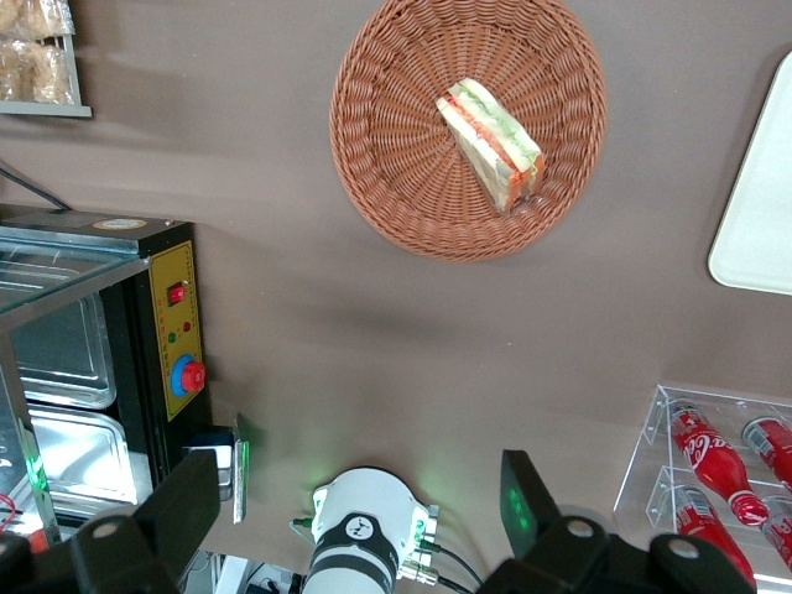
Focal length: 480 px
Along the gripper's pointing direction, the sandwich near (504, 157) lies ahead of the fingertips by 0.32 m.
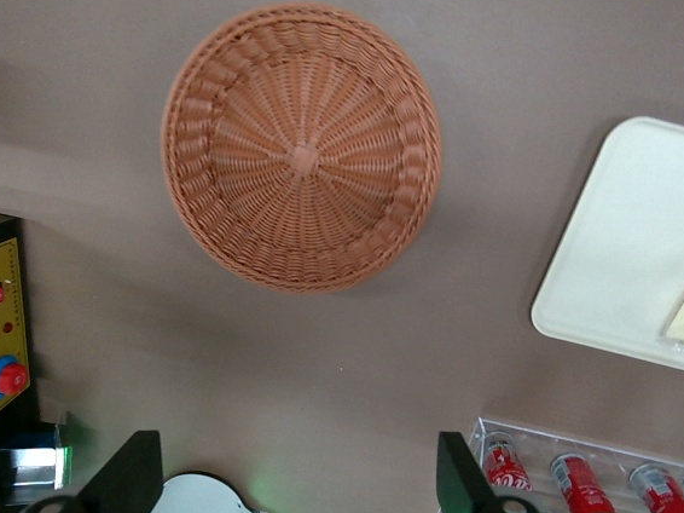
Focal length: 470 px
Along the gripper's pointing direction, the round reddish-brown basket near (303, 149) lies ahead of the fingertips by 0.39 m.
